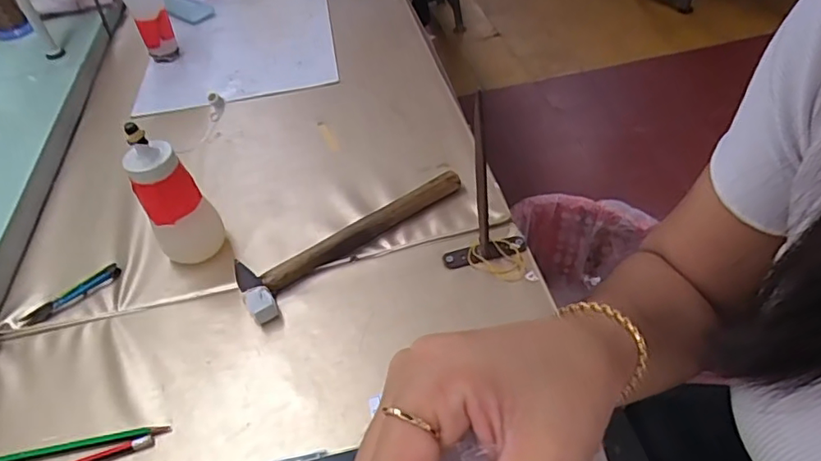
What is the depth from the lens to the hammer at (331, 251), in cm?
56.6
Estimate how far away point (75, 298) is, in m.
0.556
